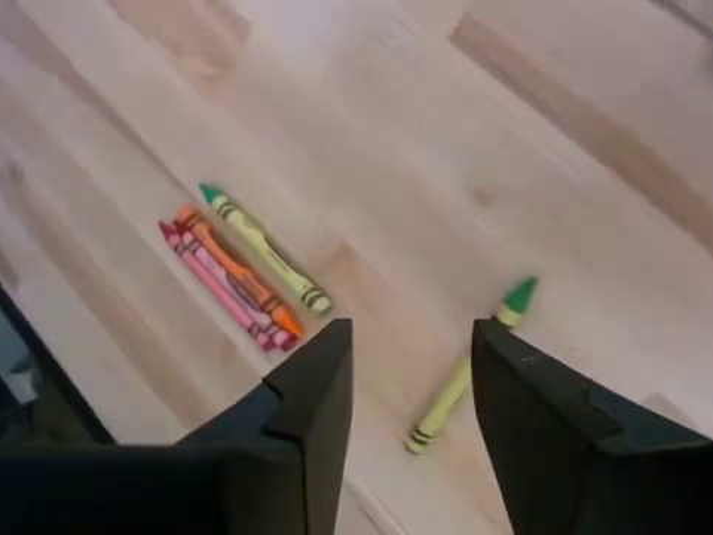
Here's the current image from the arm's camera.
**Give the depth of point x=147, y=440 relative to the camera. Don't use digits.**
Thirty-one centimetres.

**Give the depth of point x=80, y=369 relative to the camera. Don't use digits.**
Thirty-three centimetres.

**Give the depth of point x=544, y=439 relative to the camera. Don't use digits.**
Seven centimetres.

